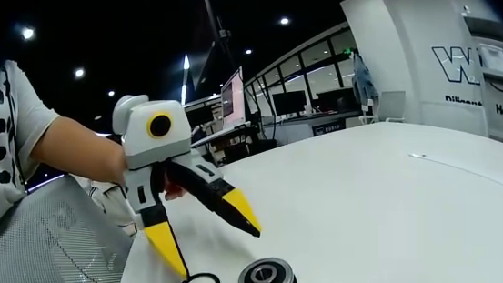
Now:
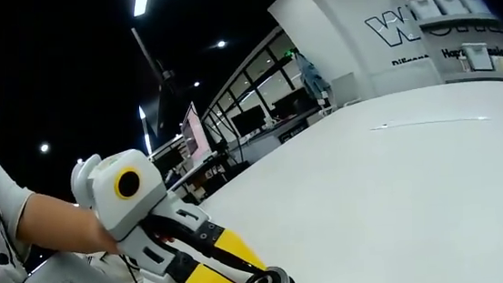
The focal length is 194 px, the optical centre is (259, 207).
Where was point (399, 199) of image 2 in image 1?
[416, 233]
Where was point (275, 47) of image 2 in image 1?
[336, 41]
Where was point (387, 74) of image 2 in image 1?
[437, 106]
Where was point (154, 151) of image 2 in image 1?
[187, 103]
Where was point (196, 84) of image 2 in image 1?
[248, 51]
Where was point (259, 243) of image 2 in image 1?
[267, 225]
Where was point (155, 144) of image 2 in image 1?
[191, 96]
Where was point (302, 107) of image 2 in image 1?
[344, 107]
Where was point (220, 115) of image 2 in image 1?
[262, 88]
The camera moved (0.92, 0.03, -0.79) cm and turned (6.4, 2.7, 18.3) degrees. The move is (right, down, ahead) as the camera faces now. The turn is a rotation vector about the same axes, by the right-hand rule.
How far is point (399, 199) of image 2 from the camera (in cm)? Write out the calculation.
In image 1: (416, 233)
Lens distortion: too large to triangulate
Estimated depth: about 15.3 cm
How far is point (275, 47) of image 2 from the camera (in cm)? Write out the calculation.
In image 1: (336, 41)
Lens distortion: too large to triangulate
Estimated depth: about 215.7 cm
